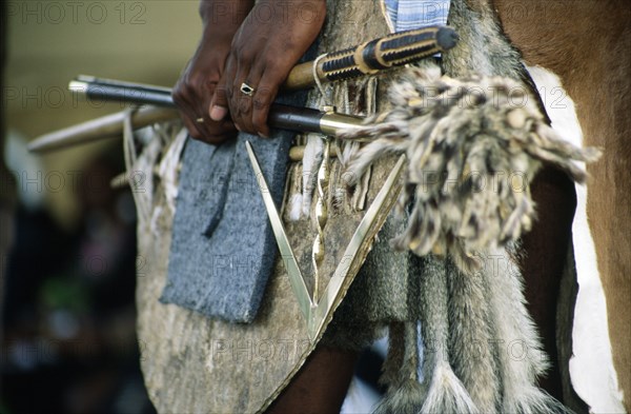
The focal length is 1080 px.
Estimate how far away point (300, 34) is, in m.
1.45
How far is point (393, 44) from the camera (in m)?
1.25
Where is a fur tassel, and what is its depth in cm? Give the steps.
Location: (466, 159)
Edges: (346, 132), (584, 180)
Span in the image = sqrt((584 - 346)^2 + (180 - 132)^2) = 243 px
Physical span: about 26.0 cm
Depth = focal length * physical span / span in the image = 1080 * 26.0 / 243 = 115.6 cm
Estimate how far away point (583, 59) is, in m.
1.30
